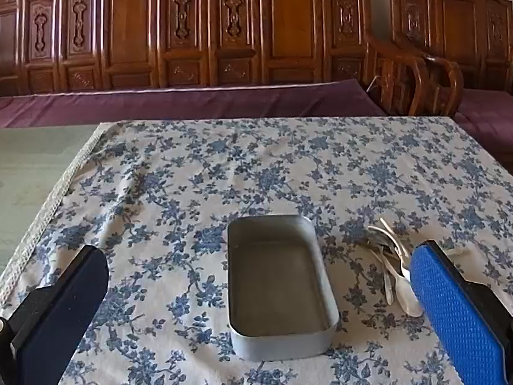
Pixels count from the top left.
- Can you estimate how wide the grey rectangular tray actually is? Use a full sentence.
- The estimated width of the grey rectangular tray is 5.3 inches.
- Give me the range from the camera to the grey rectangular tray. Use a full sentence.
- From the look of it, the grey rectangular tray is 18.5 inches from the camera.
